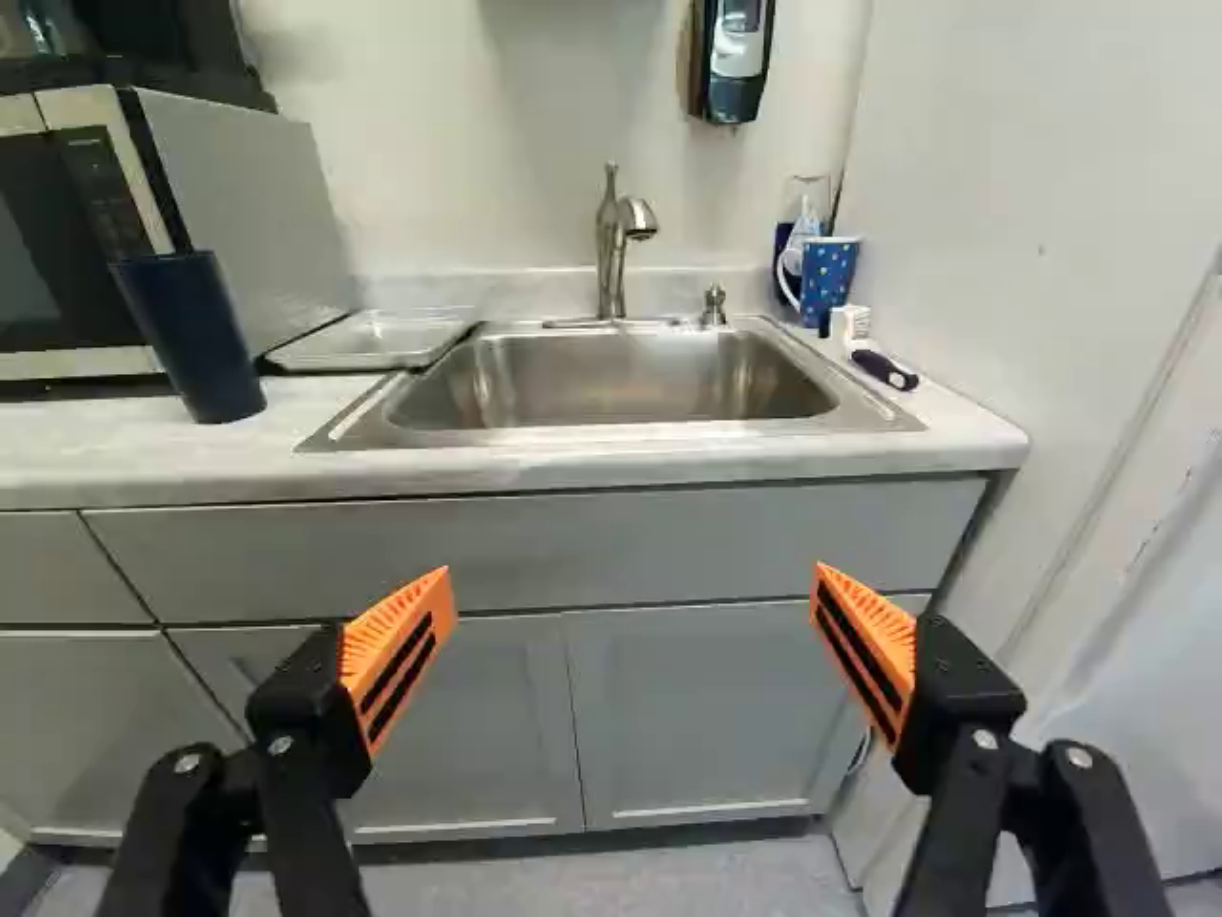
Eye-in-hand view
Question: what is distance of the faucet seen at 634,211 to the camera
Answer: 575 millimetres.

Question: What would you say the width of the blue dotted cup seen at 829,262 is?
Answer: 74 millimetres.

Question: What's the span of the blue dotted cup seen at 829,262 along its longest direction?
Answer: 143 millimetres.

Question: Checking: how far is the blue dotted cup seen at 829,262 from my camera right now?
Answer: 711 millimetres.

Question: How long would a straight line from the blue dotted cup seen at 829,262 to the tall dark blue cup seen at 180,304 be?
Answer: 814 millimetres.

